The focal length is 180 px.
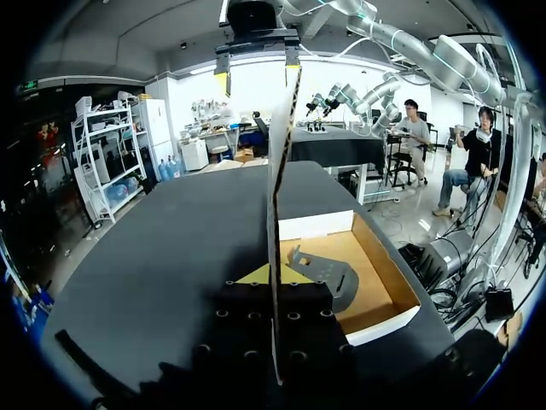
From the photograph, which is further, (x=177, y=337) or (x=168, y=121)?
(x=168, y=121)

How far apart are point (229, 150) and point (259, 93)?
1837 millimetres

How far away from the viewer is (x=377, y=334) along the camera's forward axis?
0.101 m

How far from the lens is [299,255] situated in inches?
8.36

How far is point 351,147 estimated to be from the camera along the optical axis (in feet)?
3.979

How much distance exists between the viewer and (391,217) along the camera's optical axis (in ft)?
5.103

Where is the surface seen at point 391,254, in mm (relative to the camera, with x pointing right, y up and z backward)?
(177, -82, -224)

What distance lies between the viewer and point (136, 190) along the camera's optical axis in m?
2.688

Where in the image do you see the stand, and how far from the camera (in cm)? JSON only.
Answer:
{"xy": [326, 272], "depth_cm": 18.2}

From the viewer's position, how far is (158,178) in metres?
3.443

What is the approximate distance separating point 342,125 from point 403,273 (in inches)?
174.42

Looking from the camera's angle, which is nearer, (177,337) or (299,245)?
(177,337)

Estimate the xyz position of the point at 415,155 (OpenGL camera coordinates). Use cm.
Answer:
(206.4, 66.7, -199.9)

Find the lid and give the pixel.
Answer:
(273, 188)

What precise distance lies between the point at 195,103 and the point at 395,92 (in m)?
4.946

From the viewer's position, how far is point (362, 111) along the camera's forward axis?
1.194m

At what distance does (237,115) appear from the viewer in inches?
176.53

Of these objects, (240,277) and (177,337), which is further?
(240,277)

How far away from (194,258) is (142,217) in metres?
0.282
